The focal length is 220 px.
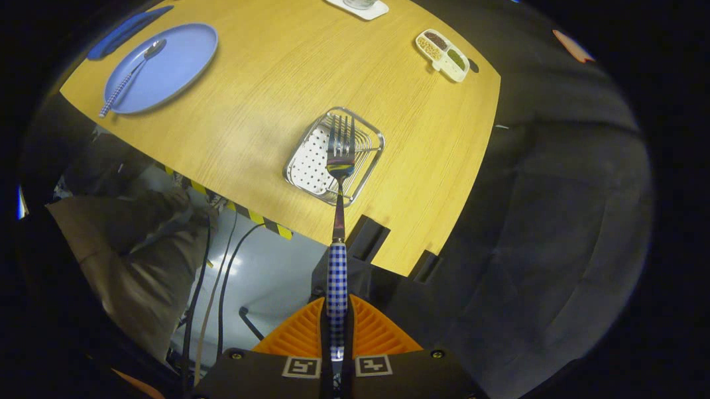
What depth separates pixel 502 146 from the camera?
0.64m

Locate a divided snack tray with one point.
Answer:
(443, 55)

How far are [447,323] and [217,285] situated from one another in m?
1.18

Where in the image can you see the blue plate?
[174,67]

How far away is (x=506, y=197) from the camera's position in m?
0.60

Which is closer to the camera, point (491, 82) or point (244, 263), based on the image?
point (491, 82)

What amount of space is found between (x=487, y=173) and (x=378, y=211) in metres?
0.56

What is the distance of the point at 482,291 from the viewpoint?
0.56m

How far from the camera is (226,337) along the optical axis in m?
0.95

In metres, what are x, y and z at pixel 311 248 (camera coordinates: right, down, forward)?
(-0.251, 0.322, 1.208)

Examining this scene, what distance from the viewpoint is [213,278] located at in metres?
0.96

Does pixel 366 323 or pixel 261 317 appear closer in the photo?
pixel 366 323

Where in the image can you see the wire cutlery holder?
(314, 160)

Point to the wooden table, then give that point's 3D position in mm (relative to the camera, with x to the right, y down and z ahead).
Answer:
(280,79), at (-103, -204, 260)

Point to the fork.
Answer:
(339,232)

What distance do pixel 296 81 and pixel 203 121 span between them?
0.15 m

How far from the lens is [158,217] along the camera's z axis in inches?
20.64

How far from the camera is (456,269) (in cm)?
68.4

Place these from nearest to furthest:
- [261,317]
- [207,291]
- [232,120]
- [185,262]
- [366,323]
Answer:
[366,323] < [232,120] < [185,262] < [207,291] < [261,317]

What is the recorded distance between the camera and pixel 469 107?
0.42 metres

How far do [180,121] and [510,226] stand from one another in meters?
0.85

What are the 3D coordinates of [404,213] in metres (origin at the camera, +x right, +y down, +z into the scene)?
(0.089, 0.028, 0.385)
